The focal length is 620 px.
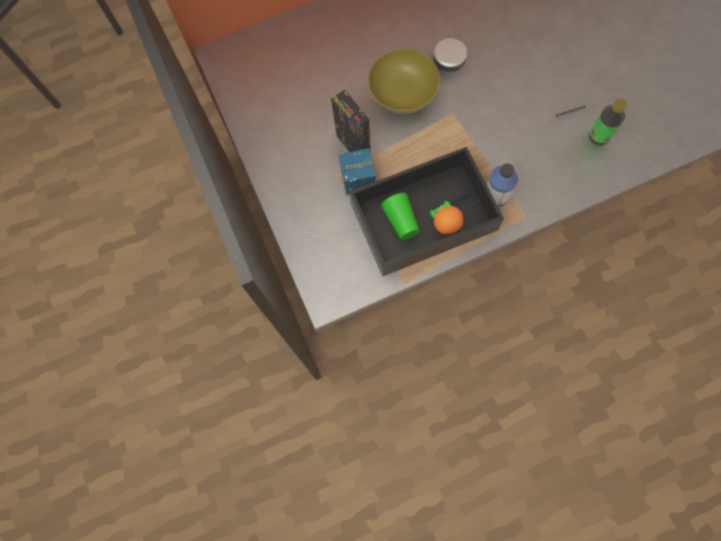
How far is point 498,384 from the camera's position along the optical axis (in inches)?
77.33

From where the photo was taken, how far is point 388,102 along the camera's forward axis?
5.204 ft

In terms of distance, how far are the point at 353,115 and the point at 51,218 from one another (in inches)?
53.37

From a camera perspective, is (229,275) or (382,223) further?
(229,275)

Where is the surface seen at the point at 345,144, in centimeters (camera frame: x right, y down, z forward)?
(-3.8, -31.3, 154.3)

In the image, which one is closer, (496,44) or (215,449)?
(496,44)

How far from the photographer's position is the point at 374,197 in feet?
4.947

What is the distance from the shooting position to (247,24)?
167.2 centimetres

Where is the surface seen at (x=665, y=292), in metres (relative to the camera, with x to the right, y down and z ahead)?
(1.002, 0.072, 2.035)

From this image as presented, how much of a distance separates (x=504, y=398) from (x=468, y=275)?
41.6 cm

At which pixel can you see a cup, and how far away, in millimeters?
(401, 215), 1429 millimeters

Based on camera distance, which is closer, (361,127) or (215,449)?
(361,127)

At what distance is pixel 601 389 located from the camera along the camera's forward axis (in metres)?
1.949

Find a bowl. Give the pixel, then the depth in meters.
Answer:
(403, 80), 1.606 meters

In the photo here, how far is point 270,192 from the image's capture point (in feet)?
5.016

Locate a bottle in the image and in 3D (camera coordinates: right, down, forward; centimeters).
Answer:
(503,183), at (32.1, -19.7, 139.5)

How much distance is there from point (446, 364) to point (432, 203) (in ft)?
2.238

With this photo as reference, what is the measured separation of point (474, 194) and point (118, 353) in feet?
4.212

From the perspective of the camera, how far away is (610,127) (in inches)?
57.26

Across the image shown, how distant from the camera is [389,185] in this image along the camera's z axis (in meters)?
1.474
